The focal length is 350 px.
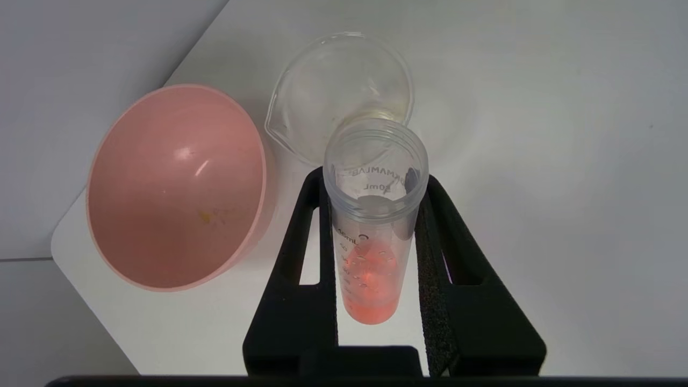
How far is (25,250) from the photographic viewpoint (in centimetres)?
34.4

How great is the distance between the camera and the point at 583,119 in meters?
0.26

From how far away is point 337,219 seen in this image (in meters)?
0.11

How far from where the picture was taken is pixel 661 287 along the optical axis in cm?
23.2

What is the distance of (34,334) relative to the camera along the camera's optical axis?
41.6 cm

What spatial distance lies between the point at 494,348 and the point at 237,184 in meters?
0.28

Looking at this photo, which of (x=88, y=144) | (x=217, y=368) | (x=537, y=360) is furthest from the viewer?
(x=88, y=144)

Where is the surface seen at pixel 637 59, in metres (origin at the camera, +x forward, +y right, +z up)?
(0.255, 0.221, 0.097)

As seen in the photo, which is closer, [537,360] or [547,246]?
[537,360]

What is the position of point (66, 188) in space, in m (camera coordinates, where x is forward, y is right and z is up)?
(0.338, -0.270, 0.002)

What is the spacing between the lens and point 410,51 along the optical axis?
0.979 ft

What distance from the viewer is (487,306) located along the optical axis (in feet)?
0.23

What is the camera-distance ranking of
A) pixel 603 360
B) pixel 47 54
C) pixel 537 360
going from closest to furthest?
pixel 537 360 < pixel 603 360 < pixel 47 54

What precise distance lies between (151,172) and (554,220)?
32.5 cm

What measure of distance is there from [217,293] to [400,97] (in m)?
0.24

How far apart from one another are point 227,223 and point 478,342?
275mm

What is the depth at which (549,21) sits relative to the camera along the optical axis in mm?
274

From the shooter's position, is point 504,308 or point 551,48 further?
point 551,48

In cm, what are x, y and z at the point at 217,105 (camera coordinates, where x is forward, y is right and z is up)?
(26.0, -9.2, 6.4)

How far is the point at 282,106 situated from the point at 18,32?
0.20m

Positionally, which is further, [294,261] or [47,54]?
[47,54]

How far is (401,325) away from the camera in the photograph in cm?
27.1

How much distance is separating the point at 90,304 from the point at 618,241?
18.04 inches
